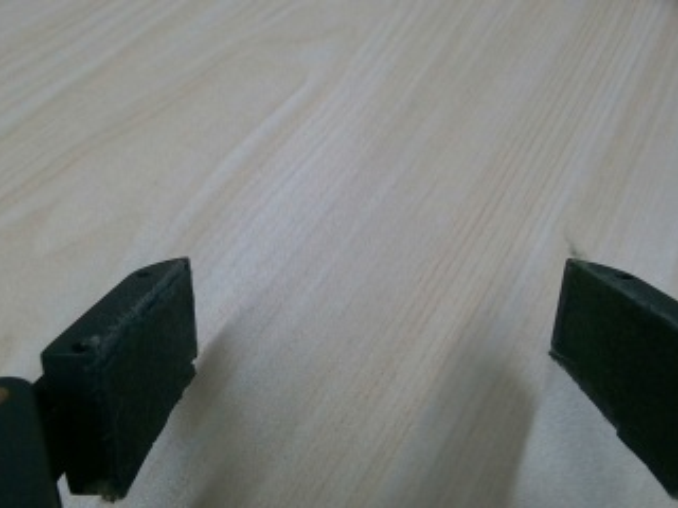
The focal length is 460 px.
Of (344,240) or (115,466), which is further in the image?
(344,240)

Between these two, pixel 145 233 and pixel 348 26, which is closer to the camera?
pixel 145 233

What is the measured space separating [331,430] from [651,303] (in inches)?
2.62

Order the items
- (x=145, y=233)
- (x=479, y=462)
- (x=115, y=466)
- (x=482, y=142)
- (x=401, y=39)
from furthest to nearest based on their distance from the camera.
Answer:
(x=401, y=39) → (x=482, y=142) → (x=145, y=233) → (x=479, y=462) → (x=115, y=466)

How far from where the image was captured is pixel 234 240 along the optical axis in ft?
0.403

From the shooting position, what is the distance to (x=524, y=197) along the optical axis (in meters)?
0.135

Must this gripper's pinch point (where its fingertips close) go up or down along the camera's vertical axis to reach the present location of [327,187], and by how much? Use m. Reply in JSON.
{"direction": "up", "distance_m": 0.027}

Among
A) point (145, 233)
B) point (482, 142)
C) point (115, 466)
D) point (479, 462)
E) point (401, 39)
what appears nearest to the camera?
point (115, 466)

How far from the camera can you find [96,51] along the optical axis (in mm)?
156

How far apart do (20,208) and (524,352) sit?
13.8cm

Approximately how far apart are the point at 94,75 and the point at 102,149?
0.034 metres

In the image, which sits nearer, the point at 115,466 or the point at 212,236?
the point at 115,466

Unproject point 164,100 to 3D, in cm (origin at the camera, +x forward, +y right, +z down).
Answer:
(14.6, -5.6, -4.9)

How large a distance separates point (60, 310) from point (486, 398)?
0.104 metres

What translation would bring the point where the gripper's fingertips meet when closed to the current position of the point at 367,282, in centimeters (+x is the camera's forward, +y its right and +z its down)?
(0.6, -0.1, 0.0)

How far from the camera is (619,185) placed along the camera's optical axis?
0.458 ft

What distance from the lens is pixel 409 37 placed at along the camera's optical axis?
0.552 ft

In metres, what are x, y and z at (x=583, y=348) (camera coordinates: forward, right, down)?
(0.087, 0.046, 0.018)

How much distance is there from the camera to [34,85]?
0.481 feet

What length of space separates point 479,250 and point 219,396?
77mm

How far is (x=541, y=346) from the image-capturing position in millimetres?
113

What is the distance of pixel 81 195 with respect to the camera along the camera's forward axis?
5.00 inches

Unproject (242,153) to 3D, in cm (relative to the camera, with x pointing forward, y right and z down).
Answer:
(13.7, -2.9, -3.0)

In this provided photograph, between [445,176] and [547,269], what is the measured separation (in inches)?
1.54

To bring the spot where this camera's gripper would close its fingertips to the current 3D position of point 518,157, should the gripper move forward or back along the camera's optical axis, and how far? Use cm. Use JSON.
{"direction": "forward", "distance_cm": 3.0}

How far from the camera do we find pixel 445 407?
0.345 feet

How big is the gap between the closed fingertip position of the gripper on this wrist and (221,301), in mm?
38
